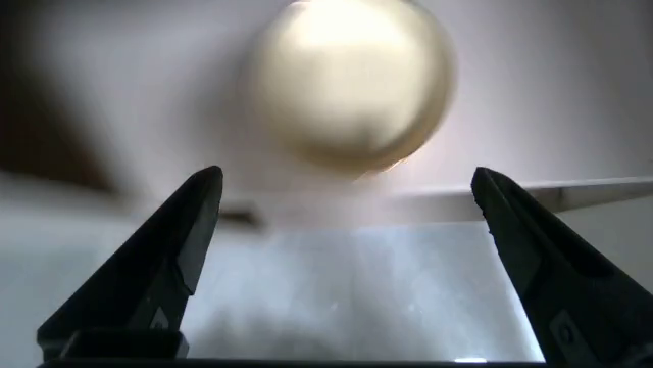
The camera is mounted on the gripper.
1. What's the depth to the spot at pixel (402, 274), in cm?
Roughly 63.4cm from the viewpoint.
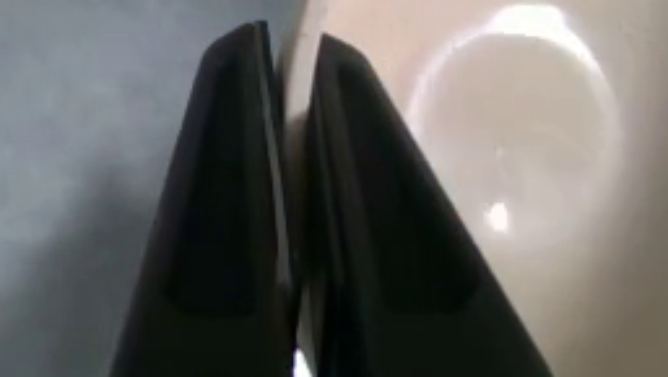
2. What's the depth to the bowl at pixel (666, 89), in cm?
Roughly 17.5cm from the viewpoint.
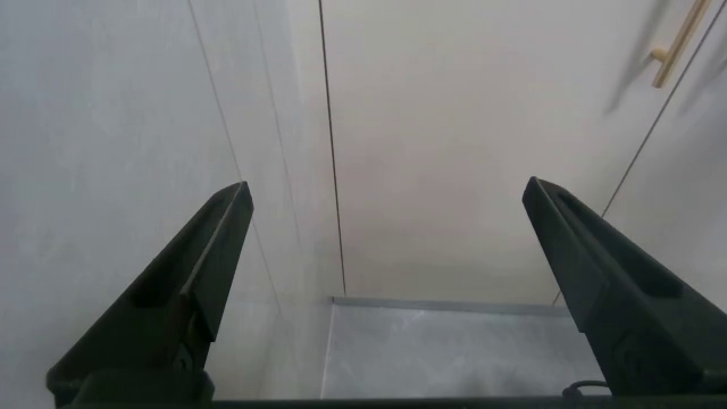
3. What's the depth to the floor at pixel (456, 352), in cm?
Roughly 72.8cm from the viewpoint.
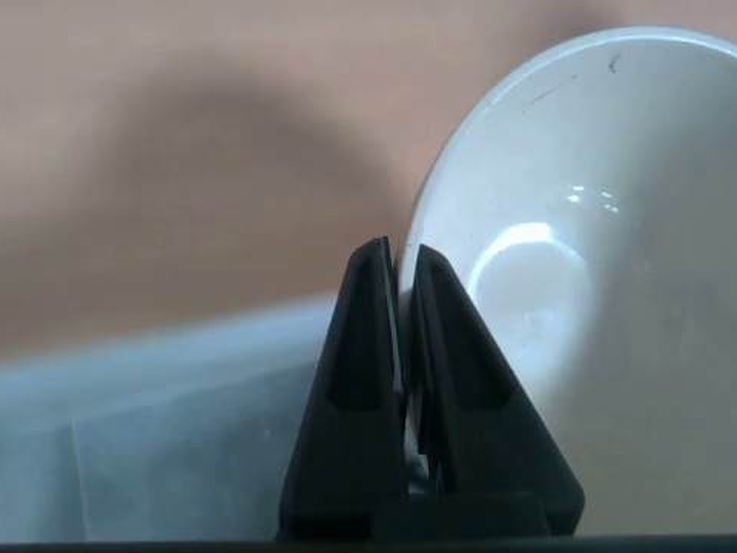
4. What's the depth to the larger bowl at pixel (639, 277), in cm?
Roughly 18.1cm from the viewpoint.
